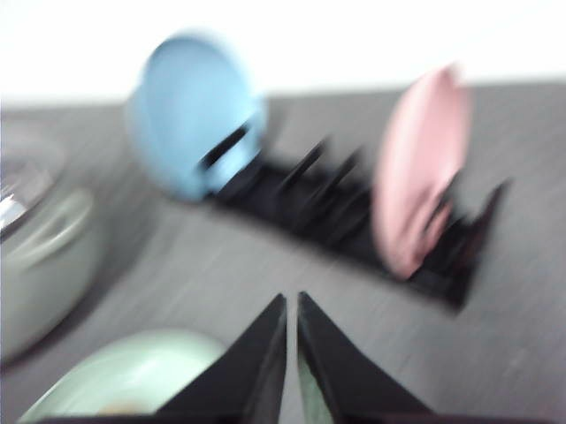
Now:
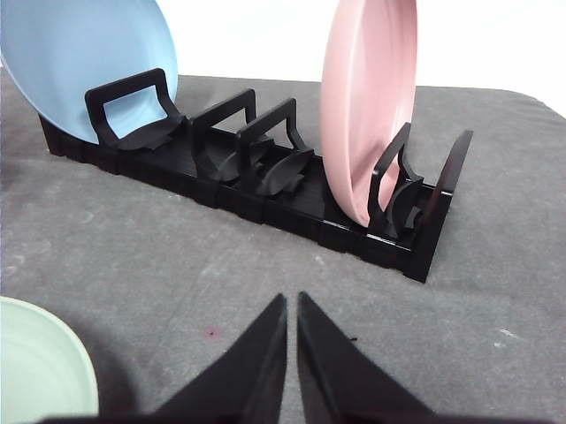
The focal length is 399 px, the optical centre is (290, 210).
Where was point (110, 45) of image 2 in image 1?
[204, 111]
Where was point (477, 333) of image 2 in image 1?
[498, 354]
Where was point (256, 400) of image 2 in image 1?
on the gripper
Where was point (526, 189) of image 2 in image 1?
[564, 210]
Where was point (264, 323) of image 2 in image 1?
on the gripper
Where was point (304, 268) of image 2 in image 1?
[367, 299]
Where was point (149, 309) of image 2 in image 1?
hidden
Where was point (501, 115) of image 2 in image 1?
[555, 117]
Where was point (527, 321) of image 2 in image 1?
[540, 344]
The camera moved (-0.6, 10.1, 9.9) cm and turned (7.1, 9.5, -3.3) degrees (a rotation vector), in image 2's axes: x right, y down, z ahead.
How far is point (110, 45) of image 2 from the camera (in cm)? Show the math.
In image 1: (204, 111)
Lens distortion: small
Corrected for the turn = (204, 111) rotated by (-7.1, -9.5, 3.3) degrees = (139, 152)
Parallax in y = 152 - 45 = 107 px
Pixels from centre = 152 - 210 = -58 px
Depth = (focal length * move down - pixels from centre * move ahead) / parallax = (399 * 10.1 - (-58) * 9.9) / 107 = (4029.9 - (-574.2)) / 107 = 4604.1 / 107 = 43.0 cm
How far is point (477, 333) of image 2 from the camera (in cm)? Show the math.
In image 1: (498, 354)
Lens distortion: small
Corrected for the turn = (498, 354) rotated by (-7.1, -9.5, 3.3) degrees = (419, 411)
Parallax in y = 411 - 333 = 78 px
Pixels from centre = 411 - 210 = 201 px
Depth = (focal length * move down - pixels from centre * move ahead) / parallax = (399 * 10.1 - 201 * 9.9) / 78 = (4029.9 - 1989.9) / 78 = 2040 / 78 = 26.2 cm
